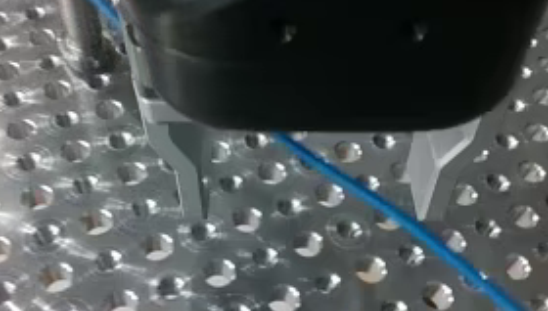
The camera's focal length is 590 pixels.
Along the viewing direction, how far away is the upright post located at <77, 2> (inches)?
Roughly 7.6in from the viewpoint.
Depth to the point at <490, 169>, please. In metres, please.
Approximately 0.205m.
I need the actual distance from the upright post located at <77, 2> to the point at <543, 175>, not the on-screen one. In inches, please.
Around 6.5in.
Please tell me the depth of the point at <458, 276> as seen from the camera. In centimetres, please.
It's roughly 17.7cm from the lens.
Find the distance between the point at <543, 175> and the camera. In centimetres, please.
Around 20.6cm.
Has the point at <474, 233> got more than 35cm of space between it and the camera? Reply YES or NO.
NO.
